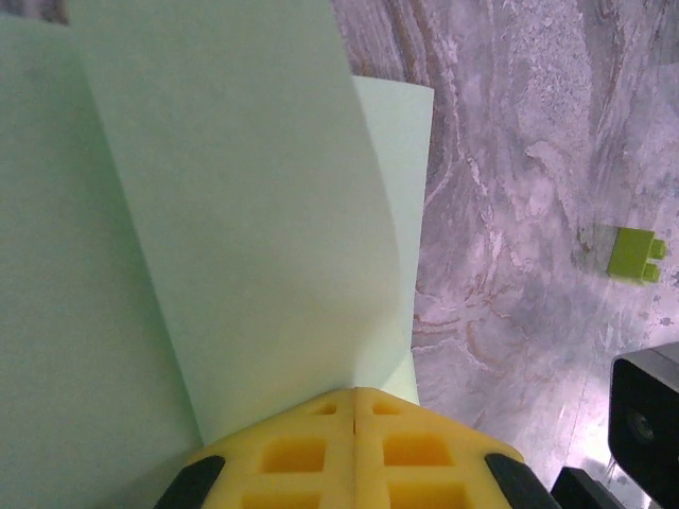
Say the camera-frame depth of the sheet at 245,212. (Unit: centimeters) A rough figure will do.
Close to 6 cm.
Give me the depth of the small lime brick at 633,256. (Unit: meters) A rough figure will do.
Maybe 0.26 m.
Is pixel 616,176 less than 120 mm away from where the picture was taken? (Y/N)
N
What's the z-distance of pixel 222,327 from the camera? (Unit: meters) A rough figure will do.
Depth: 0.06 m.
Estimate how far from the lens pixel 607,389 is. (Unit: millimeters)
Approximately 381 mm.
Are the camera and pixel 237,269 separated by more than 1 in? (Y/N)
Y
